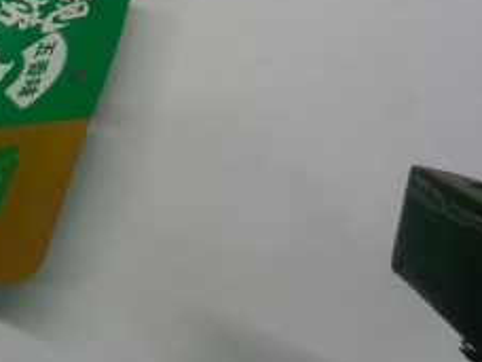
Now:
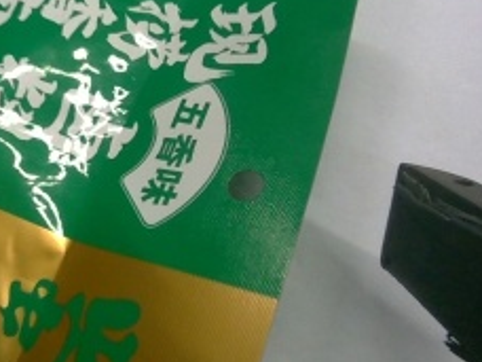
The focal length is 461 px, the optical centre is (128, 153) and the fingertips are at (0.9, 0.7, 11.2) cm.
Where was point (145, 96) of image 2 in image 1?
[17, 45]
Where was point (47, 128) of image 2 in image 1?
out of view
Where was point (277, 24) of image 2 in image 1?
out of view
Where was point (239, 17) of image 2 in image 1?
out of view
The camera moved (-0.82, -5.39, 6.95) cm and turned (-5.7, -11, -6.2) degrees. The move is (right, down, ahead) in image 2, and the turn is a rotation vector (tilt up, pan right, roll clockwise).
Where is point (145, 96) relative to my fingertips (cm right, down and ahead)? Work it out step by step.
Same point in image 1: (17, 45)
Lens distortion: small
With the camera's turn undone = (17, 45) rotated by (5.7, 11, 6.2) degrees = (120, -8)
Parallax in y = -8 - 96 = -104 px
Pixels from centre = -8 - 153 = -161 px
Depth = (focal length * move down - pixels from centre * move ahead) / parallax = (461 * (-5.39) - (-161) * 6.95) / (-104) = (-2484.79 - (-1118.95)) / (-104) = -1365.84 / (-104) = 13.1 cm
Right of the camera = (x - centre x) * depth / focal length = (145 - 128) * 13.1 / 461 = 0.5 cm
Down from the camera = (y - centre y) * depth / focal length = (96 - 153) * 13.1 / 461 = -1.6 cm
Offset = (right, down, depth) - fingertips = (0.5, -1.6, 13.1) - (0.9, 0.7, 11.2) = (-0.4, -2.3, 1.9) cm
If I closed now, would that point be between the fingertips? no
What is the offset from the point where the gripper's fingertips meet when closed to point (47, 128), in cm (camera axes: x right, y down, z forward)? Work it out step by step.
Same point in image 1: out of view, so can't triangulate
Depth by eye ≈ 12.9 cm
Right of the camera = (x - centre x) * depth / focal length = (47 - 128) * 12.9 / 461 = -2.3 cm
Down from the camera = (y - centre y) * depth / focal length = (128 - 153) * 12.9 / 461 = -0.7 cm
Offset = (right, down, depth) - fingertips = (-2.3, -0.7, 12.9) - (0.9, 0.7, 11.2) = (-3.2, -1.4, 1.7) cm
If I closed now, would that point be between the fingertips? no
